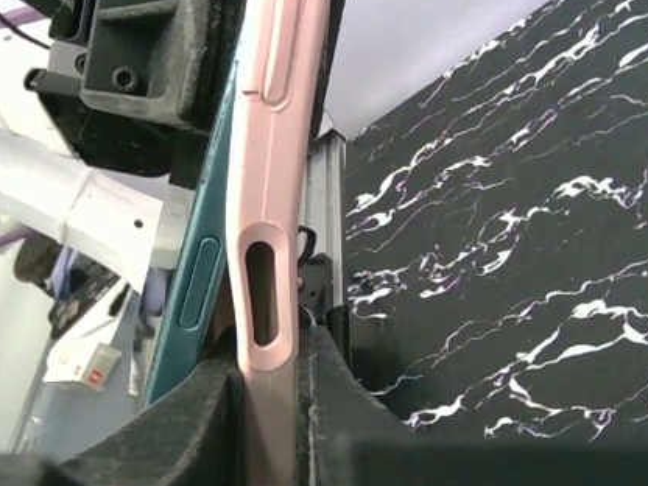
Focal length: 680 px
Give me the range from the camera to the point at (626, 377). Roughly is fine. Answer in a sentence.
It's 37 centimeters away.
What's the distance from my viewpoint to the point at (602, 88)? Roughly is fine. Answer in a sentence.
That's 52 centimeters.
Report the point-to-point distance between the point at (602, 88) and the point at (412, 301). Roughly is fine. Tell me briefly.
Roughly 22 centimeters in a straight line.
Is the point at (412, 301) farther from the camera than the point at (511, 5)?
No
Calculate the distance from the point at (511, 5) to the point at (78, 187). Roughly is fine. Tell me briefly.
Around 45 centimeters, point to point.
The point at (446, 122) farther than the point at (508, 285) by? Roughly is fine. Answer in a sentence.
The gap is 17 centimeters.
